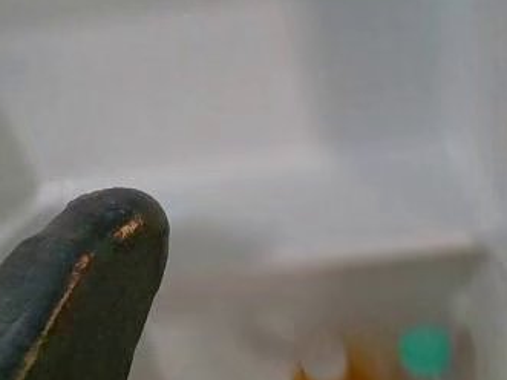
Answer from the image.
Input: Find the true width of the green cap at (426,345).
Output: about 2.8 cm
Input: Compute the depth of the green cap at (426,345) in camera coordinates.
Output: about 34.1 cm
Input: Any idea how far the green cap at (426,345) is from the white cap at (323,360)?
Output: about 6.7 cm
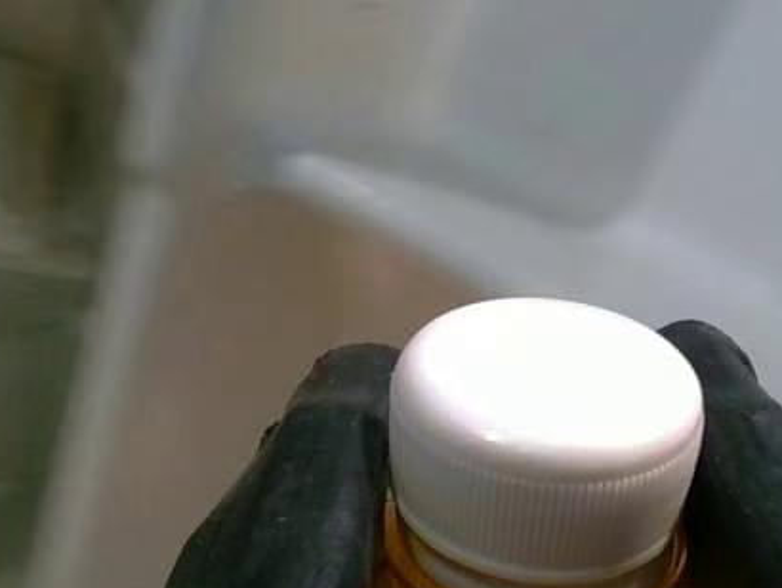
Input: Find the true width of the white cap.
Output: about 2.6 cm
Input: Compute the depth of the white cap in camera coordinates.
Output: about 6.3 cm
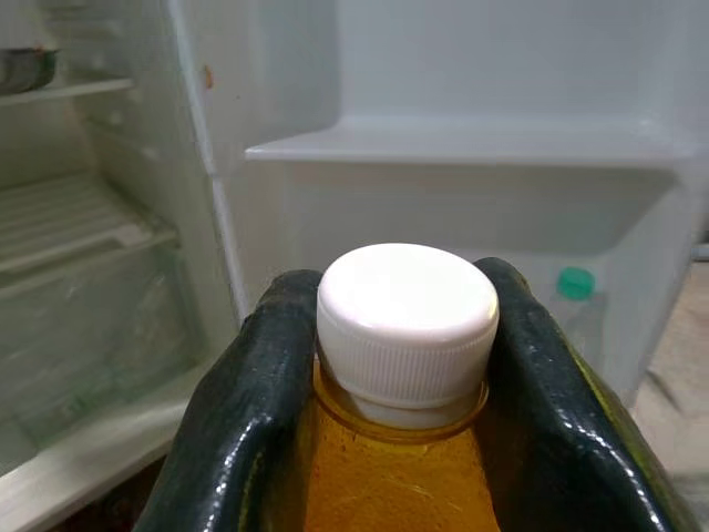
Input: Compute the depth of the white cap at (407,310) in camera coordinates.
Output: about 6.6 cm
